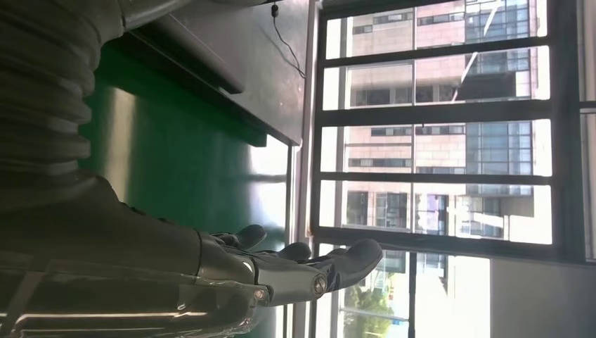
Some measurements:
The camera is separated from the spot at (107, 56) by 34.9 cm.
